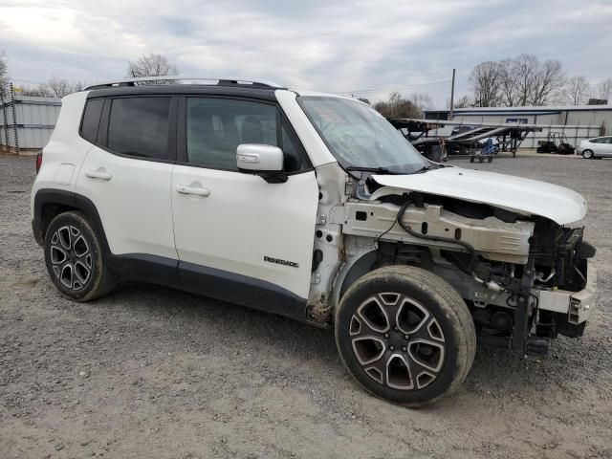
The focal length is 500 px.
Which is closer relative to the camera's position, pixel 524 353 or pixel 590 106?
pixel 524 353

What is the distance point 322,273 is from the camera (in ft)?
11.0

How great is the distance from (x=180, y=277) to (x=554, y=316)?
264 cm

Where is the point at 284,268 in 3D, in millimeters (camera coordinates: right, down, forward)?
(-146, 262, 3414)

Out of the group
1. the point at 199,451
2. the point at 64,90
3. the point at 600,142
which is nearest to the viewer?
the point at 199,451

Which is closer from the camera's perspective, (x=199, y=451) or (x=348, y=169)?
(x=199, y=451)

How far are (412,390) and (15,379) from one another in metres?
2.54

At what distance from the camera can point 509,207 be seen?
2799 mm

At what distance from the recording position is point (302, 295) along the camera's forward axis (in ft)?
11.1

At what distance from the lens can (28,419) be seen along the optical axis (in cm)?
285

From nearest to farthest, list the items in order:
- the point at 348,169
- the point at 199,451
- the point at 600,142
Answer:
the point at 199,451, the point at 348,169, the point at 600,142

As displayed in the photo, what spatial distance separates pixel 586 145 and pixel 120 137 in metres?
37.3

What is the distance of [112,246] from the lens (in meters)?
4.24

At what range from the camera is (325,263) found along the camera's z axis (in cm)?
334

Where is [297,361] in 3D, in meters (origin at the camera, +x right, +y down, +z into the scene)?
(-0.06, 0.95, 3.63)

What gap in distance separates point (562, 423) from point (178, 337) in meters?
2.73

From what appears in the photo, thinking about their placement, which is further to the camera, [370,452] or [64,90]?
[64,90]

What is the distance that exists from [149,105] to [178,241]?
1.16 m

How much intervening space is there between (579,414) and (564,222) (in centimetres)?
126

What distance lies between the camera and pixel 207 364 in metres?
3.54

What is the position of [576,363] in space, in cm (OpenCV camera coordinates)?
(200, 100, 374)

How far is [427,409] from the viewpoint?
3.06m

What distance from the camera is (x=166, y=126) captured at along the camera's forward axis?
13.0 ft
